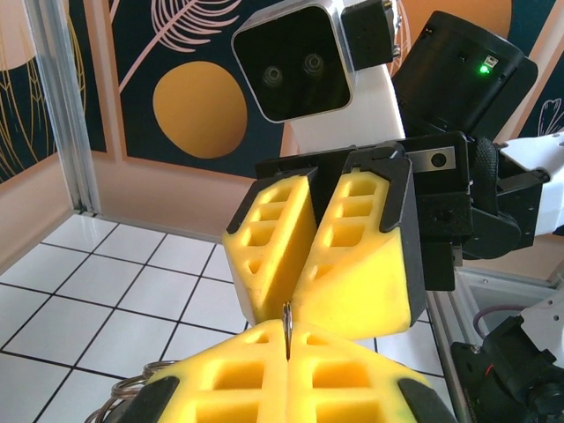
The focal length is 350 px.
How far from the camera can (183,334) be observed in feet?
1.659

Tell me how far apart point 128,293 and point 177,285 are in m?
0.076

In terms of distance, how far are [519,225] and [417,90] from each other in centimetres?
12.1

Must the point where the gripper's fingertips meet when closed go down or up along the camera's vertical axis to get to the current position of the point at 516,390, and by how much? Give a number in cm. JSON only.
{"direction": "down", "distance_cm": 16.5}

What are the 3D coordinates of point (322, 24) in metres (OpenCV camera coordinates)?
(0.016, -0.071, 0.130)

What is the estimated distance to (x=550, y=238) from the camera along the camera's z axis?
67.0cm

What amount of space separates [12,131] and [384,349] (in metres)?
0.687

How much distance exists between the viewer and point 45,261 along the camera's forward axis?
1.912 ft

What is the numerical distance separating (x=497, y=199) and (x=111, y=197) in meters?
0.749

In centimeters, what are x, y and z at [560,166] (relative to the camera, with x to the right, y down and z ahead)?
(18.7, -3.1, 23.1)

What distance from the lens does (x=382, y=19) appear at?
0.128 metres

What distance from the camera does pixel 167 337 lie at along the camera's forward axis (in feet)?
1.634

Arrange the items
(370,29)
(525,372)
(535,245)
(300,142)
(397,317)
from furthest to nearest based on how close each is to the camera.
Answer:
(535,245), (525,372), (300,142), (370,29), (397,317)

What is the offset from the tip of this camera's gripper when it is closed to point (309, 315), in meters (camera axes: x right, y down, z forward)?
(0.007, -0.006, 0.001)

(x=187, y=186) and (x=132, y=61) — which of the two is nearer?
(x=132, y=61)

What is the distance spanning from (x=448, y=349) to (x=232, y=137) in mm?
514

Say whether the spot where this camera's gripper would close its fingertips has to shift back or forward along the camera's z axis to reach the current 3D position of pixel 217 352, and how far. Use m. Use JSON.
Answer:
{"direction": "back", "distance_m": 0.020}

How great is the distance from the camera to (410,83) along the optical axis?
0.198m

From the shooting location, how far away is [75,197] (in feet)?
2.424

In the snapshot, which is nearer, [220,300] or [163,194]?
[220,300]

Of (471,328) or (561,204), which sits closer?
(561,204)

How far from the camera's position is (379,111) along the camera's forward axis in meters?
0.153

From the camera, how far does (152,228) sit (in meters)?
0.698

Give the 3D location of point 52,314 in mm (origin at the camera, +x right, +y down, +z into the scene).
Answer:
(-331, 146, 502)

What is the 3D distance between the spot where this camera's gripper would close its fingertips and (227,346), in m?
0.022

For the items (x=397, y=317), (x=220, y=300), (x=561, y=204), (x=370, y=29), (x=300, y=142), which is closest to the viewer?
(x=397, y=317)

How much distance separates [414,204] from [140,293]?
529 millimetres
